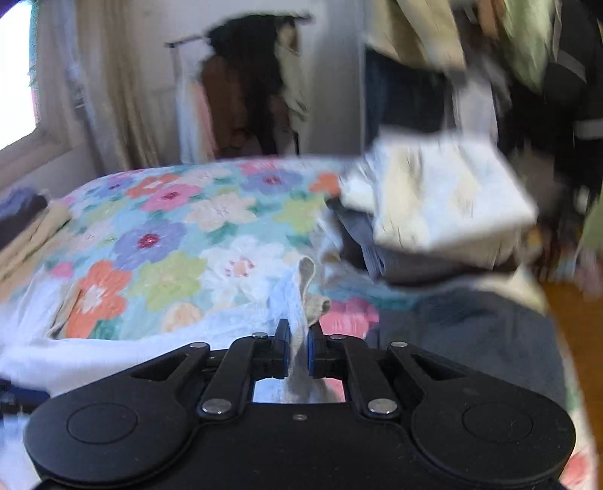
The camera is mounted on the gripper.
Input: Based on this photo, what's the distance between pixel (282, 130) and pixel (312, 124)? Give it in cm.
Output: roughly 19.3 cm
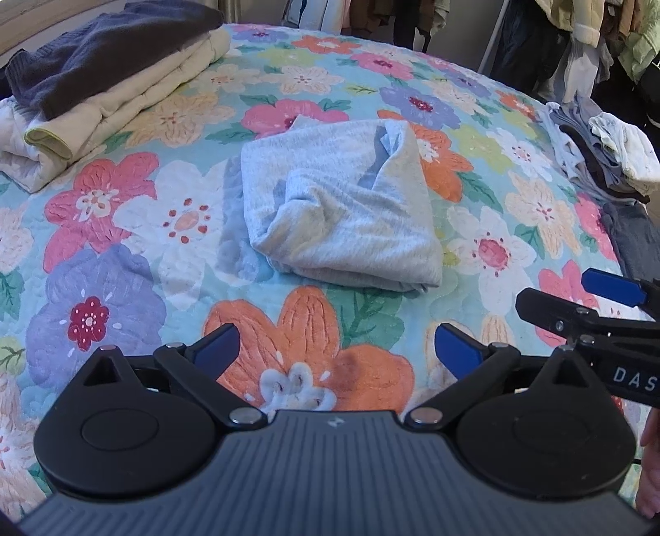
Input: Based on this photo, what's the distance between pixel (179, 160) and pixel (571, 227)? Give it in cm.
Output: roughly 58.3 cm
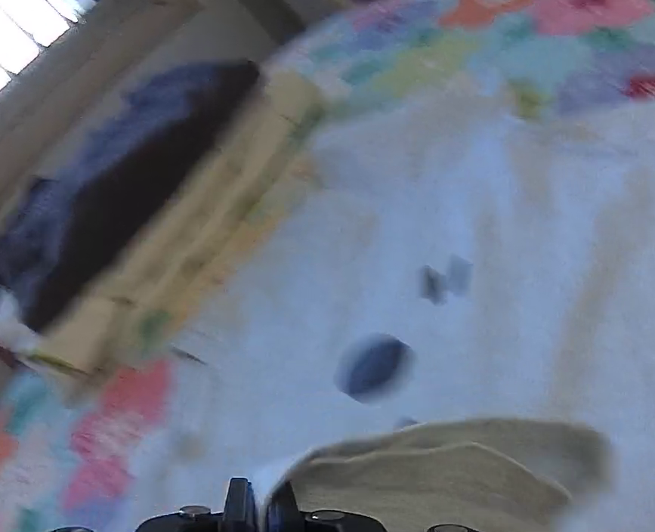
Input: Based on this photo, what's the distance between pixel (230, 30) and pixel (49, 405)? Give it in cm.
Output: roughly 120.4 cm
